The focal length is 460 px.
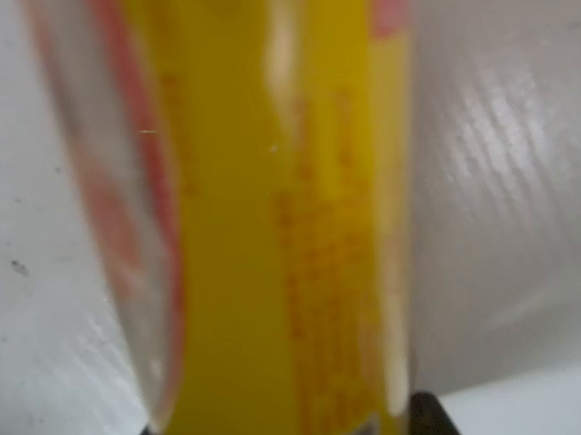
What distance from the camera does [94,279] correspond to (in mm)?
96

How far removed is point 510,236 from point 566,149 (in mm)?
18

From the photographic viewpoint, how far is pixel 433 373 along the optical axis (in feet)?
0.34

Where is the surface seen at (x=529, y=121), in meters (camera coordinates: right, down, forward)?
(0.039, -0.015, 0.076)

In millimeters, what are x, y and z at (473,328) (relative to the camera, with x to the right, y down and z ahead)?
(37, 21, 97)

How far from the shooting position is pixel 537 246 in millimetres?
87

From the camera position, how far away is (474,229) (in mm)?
86

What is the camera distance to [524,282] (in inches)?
3.59

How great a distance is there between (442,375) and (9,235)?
0.306 feet

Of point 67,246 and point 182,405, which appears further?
point 67,246

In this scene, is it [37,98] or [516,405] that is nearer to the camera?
[37,98]

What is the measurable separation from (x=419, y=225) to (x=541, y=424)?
0.185 ft

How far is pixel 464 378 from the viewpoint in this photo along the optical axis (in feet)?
0.34

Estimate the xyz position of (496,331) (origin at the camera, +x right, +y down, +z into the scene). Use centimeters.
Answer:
(4.2, 2.1, 9.7)

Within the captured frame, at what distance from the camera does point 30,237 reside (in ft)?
0.30

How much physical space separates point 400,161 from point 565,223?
33 mm

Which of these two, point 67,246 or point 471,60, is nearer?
point 471,60

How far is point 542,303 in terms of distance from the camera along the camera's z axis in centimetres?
9.3

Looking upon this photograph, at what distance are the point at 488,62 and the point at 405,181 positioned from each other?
0.072 ft

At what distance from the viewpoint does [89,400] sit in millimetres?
114
